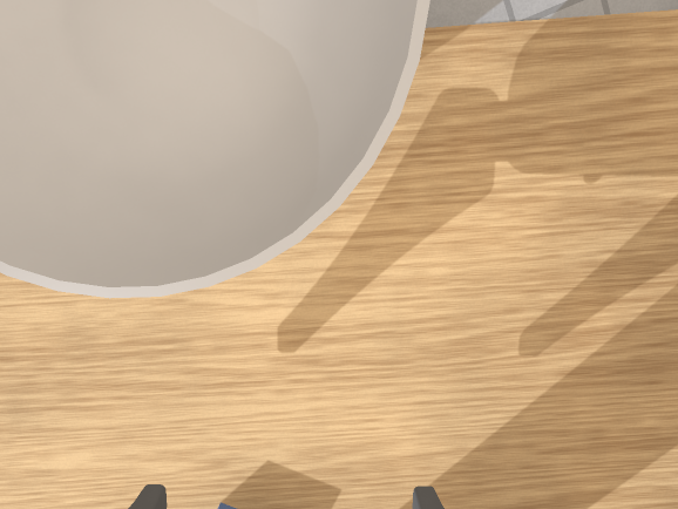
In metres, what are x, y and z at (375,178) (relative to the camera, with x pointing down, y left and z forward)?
(-0.027, -0.013, 0.181)

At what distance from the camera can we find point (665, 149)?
18.1 cm

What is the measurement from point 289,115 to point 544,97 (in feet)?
0.288

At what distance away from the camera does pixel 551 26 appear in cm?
17.1

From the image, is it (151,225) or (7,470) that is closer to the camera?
(151,225)

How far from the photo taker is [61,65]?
6.50 inches

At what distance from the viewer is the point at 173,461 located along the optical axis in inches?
8.03

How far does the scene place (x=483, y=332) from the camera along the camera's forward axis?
0.640 ft

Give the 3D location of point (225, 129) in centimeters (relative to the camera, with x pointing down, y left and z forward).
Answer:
(-4.2, 3.8, 17.1)

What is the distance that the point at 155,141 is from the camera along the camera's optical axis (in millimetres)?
171

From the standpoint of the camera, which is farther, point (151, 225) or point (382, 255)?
point (382, 255)

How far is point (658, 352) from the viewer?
0.652 ft

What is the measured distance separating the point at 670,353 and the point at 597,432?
0.136ft

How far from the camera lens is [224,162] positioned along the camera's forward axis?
0.168 meters

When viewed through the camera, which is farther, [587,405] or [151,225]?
[587,405]

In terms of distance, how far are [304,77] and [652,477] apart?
0.684 feet

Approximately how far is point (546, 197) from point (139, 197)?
5.51 inches
